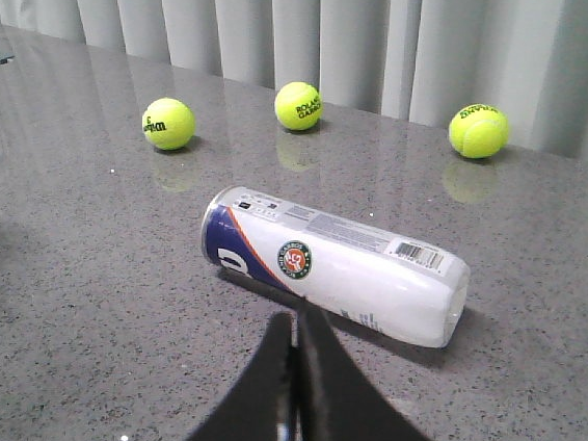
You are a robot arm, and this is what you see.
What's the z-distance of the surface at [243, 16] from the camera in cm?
88.2
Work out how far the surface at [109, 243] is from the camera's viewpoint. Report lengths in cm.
50.8
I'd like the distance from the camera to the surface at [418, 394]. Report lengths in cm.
35.1
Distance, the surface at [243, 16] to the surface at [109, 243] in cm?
54.0
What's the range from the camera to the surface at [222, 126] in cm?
76.0
